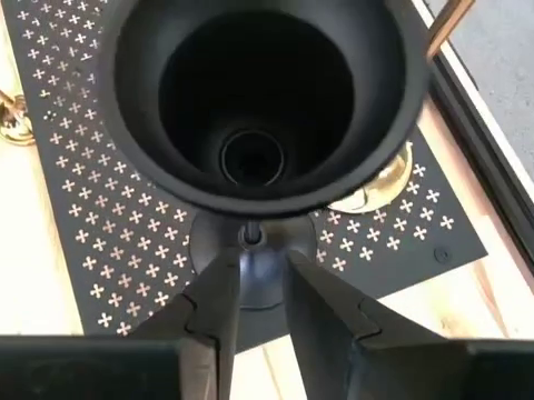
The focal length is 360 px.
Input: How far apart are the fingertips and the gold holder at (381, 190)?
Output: I'd put it at 4.5 inches.
